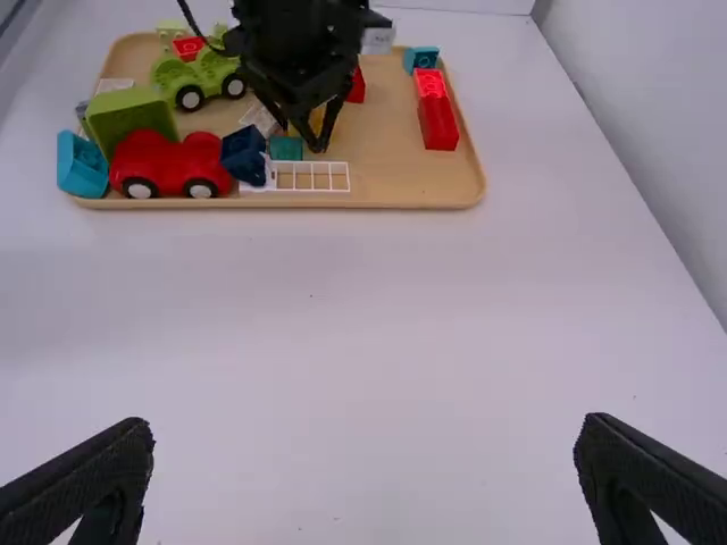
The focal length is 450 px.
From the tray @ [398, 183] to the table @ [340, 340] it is 6.9 in.
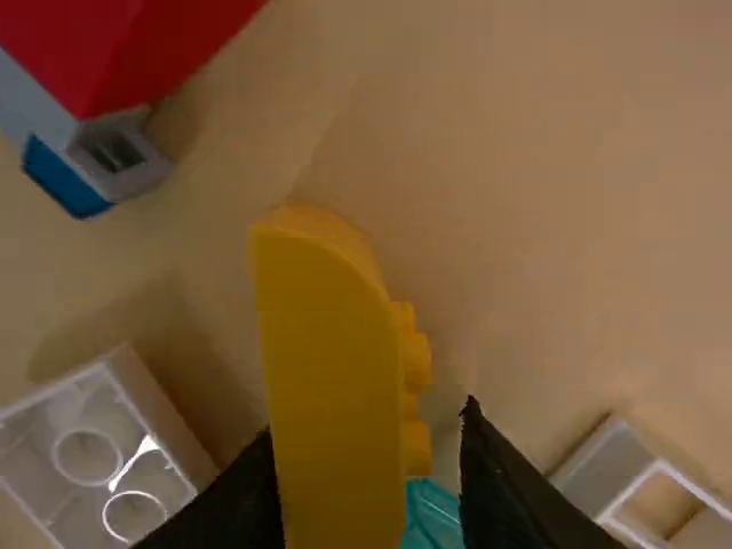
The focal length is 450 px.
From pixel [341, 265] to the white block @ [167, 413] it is 2.2 in.
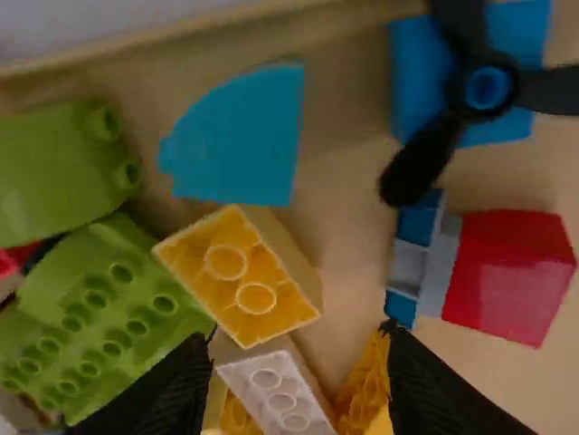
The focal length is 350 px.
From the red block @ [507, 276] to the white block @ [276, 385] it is 3.9 in.
